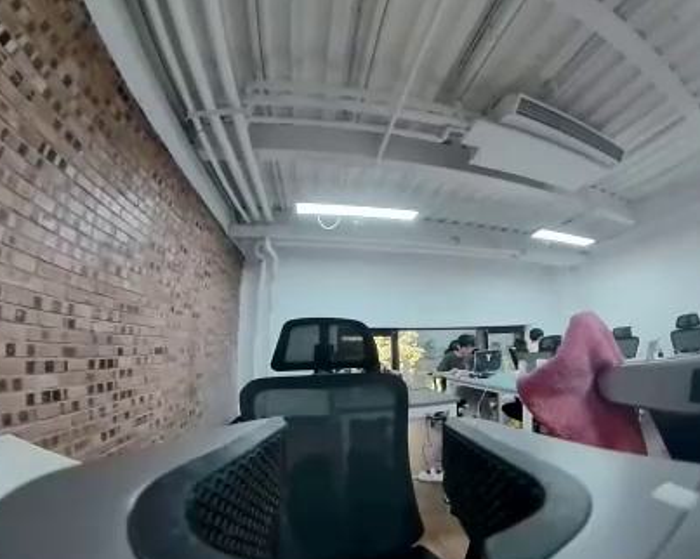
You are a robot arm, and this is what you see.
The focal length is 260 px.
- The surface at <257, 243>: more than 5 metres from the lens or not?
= No.
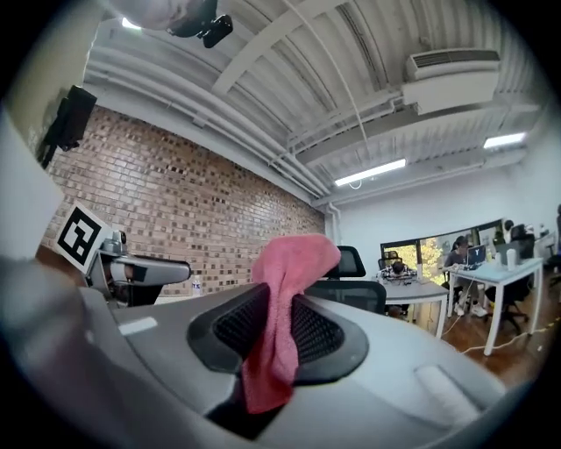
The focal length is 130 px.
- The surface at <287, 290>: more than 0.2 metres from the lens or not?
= No.
